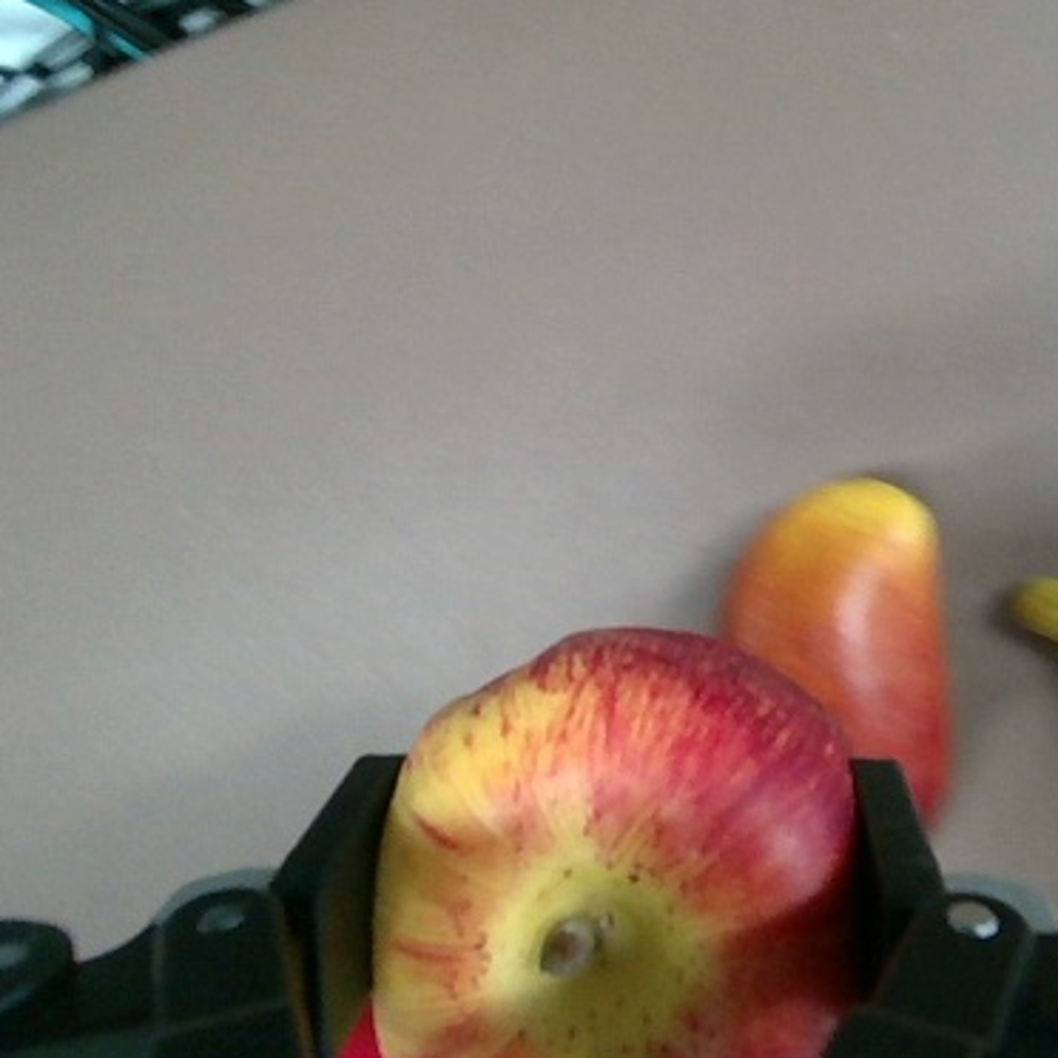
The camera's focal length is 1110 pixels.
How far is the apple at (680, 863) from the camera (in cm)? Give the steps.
Actual size ≈ 5.8 cm
Edge pixels: (379, 863), (851, 863)
Size in the image = 851 - 379 = 472 px
Depth = focal length · actual size / size in the image = 1110 · 5.8 / 472 = 13.6 cm
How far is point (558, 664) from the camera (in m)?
0.145
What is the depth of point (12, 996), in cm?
10.0
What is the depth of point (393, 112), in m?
0.360
